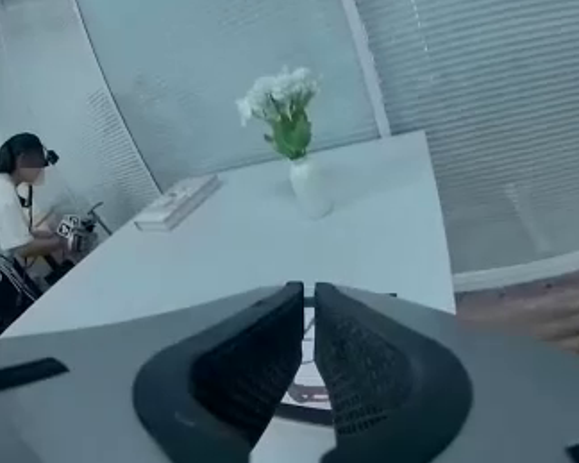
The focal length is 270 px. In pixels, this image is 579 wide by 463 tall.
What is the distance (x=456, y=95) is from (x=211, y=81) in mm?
782

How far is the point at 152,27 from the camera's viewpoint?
28.68 inches

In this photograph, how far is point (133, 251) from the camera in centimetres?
71.5

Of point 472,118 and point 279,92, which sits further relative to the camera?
point 472,118

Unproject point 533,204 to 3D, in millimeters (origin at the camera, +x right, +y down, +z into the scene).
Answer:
(814, -36, 720)

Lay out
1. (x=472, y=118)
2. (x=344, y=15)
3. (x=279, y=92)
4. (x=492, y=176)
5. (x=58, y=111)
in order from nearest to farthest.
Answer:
(x=279, y=92) < (x=344, y=15) < (x=472, y=118) < (x=492, y=176) < (x=58, y=111)

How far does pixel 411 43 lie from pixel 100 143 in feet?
4.91

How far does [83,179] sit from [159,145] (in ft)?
2.95

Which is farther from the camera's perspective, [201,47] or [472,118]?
[201,47]

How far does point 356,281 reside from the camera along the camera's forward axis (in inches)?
14.97

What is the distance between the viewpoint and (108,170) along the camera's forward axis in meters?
1.34

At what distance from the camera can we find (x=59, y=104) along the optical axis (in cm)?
117.2

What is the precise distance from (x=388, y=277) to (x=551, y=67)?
0.74m

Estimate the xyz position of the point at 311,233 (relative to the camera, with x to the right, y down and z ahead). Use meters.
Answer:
(0.041, 0.004, 0.505)

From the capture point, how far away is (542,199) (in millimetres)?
696

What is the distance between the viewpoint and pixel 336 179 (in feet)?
2.08

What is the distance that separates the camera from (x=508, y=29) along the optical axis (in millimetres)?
427

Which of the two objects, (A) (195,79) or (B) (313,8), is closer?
(B) (313,8)

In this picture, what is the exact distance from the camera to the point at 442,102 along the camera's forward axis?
2.032ft

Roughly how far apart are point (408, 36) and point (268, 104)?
0.46 m

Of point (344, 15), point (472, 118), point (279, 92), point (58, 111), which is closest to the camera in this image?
point (279, 92)

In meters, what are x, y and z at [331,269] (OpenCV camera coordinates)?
(0.063, 0.058, 0.419)

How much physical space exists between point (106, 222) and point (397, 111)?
1.92m
